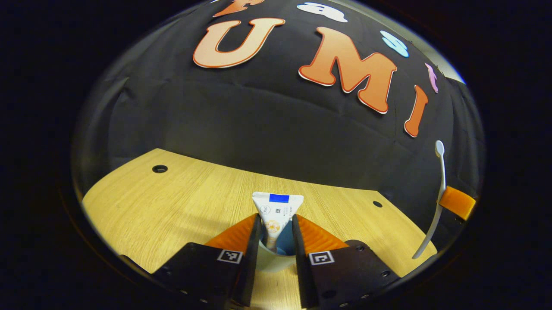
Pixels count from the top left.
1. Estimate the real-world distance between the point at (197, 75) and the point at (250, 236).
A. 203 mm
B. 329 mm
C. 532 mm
C
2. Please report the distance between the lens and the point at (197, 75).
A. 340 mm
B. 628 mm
A
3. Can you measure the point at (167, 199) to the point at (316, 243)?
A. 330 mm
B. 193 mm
A
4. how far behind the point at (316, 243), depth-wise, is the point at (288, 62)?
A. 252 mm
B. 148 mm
A
